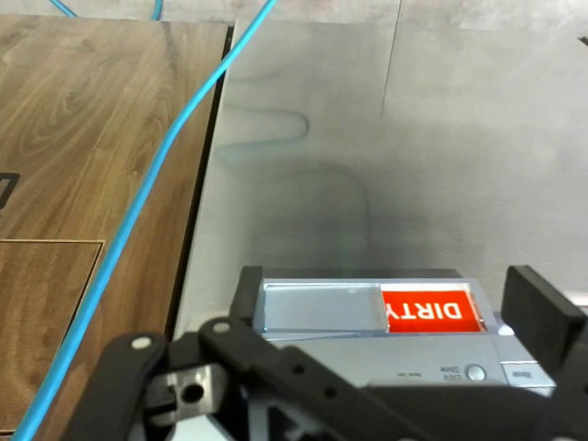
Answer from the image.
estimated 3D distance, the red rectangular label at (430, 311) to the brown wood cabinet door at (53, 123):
43.8 cm.
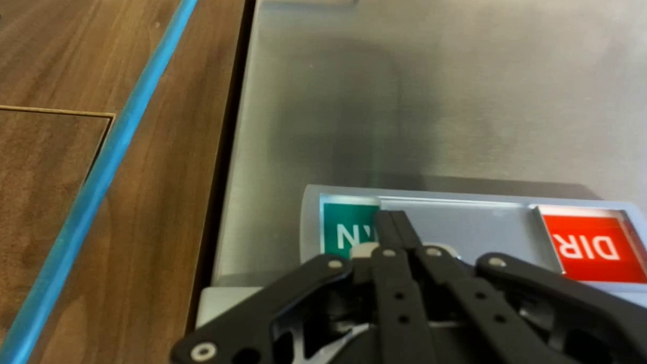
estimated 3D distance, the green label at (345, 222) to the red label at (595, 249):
12.4 cm.
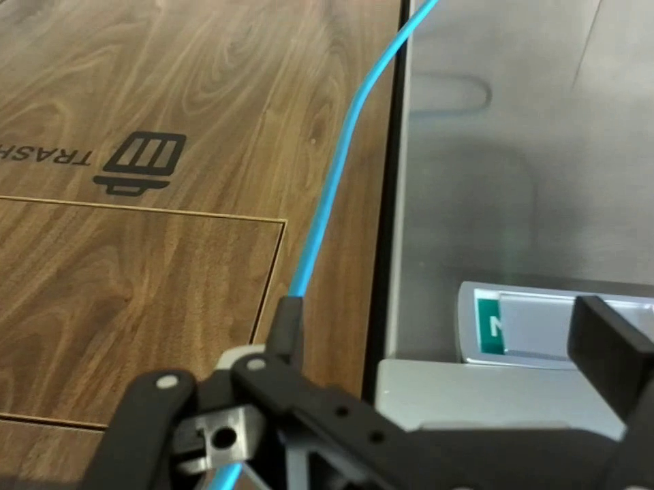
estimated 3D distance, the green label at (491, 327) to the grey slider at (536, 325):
2.4 cm.
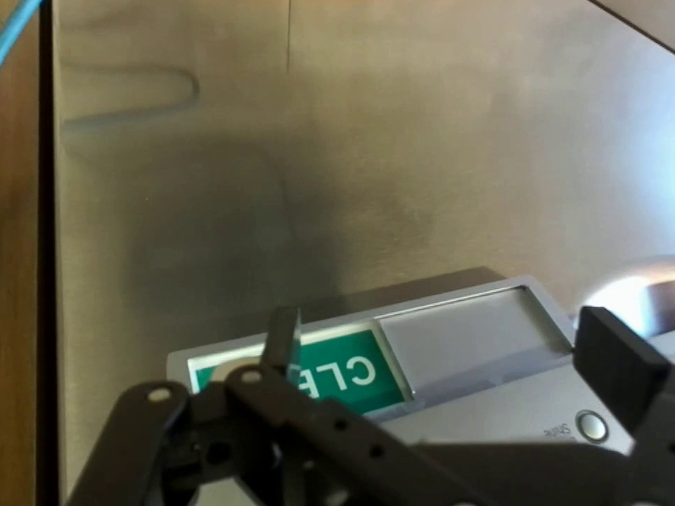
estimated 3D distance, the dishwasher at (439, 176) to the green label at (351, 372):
15.9 cm.
